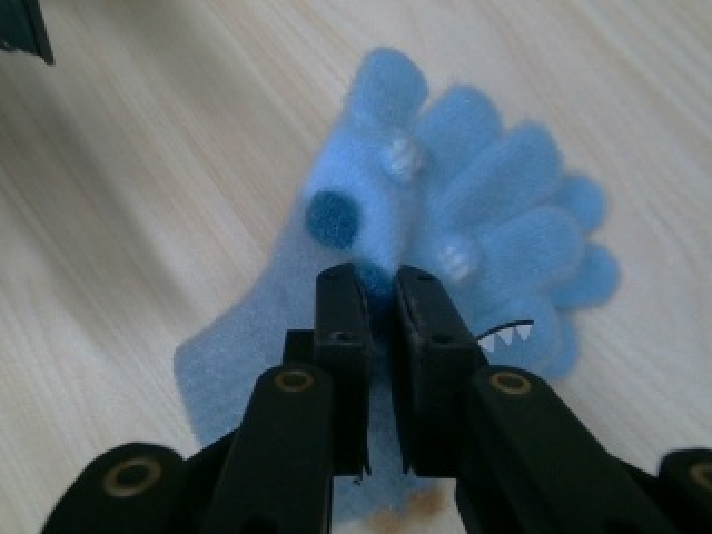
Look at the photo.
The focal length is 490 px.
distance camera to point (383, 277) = 9.3 cm
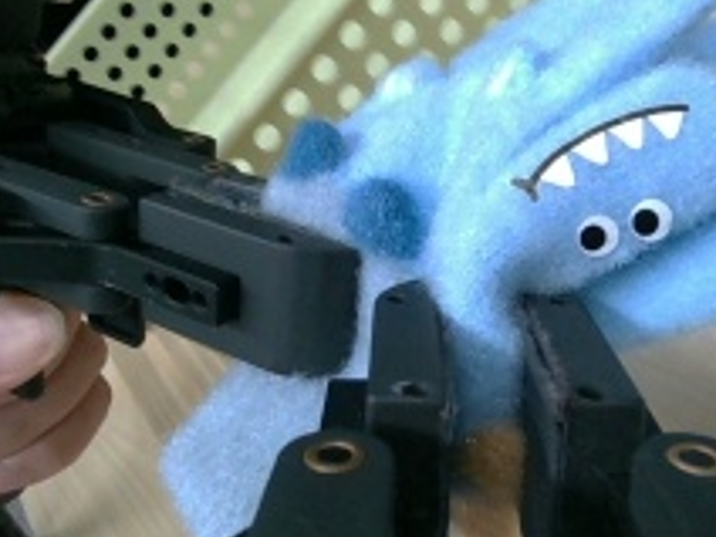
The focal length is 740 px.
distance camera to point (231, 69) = 44.3 cm
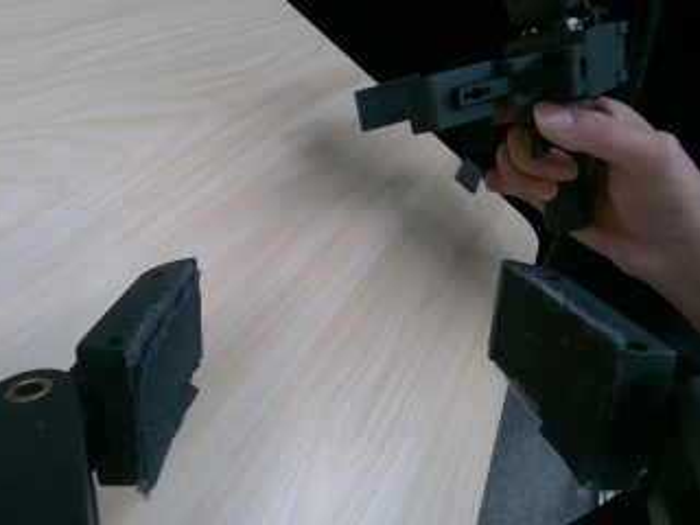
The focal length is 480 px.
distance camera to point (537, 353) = 8.8 cm
